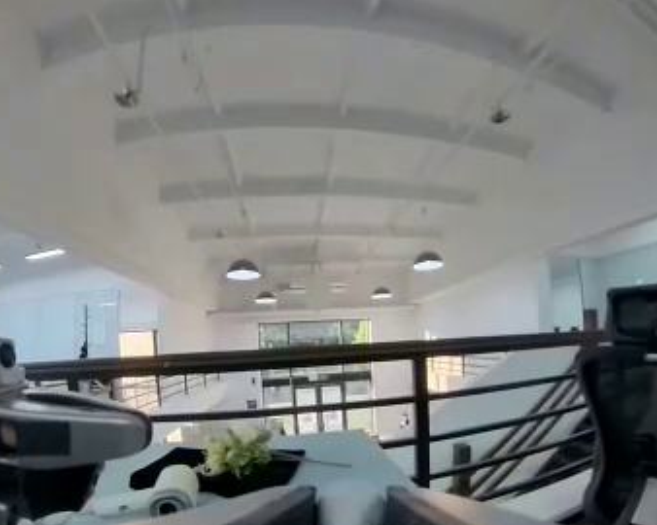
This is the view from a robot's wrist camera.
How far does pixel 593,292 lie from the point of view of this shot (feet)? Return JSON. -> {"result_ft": 12.3}
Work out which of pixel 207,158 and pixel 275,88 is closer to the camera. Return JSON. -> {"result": "pixel 275,88"}
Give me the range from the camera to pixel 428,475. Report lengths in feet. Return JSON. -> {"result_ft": 3.1}
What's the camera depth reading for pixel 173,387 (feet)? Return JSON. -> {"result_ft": 16.0}
